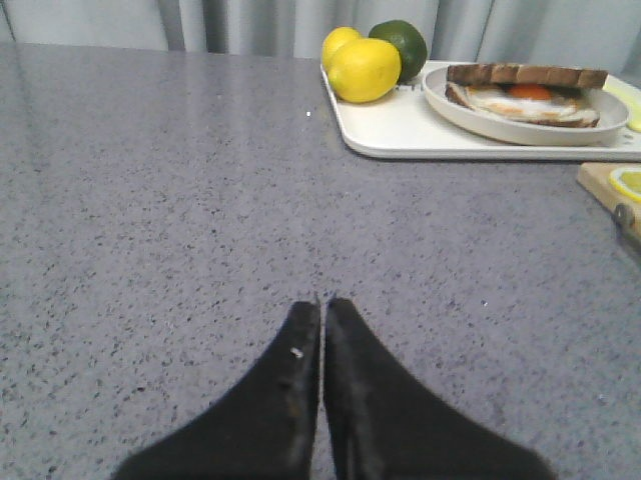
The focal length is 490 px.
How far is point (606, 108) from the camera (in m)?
0.493
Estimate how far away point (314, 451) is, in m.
0.195
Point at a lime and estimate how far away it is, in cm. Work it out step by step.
Pixel: (399, 32)
Edge pixels: (386, 22), (419, 71)
Apparent span = √((419 - 386)² + (71 - 22)²) = 59 px
Physical span ≈ 6.8 cm
Distance = focal length · physical span / apparent span = 490 · 6.8 / 59 = 56.5 cm
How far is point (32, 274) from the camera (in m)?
0.264
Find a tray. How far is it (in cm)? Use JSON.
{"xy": [397, 127], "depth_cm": 46.7}
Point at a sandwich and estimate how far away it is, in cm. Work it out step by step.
Pixel: (531, 94)
Edge pixels: (445, 87), (586, 98)
Apparent span = √((586 - 445)² + (98 - 87)²) = 141 px
Physical span ≈ 13.9 cm
Distance = focal length · physical span / apparent span = 490 · 13.9 / 141 = 48.3 cm
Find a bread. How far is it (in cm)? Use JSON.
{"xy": [466, 74], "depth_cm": 48.5}
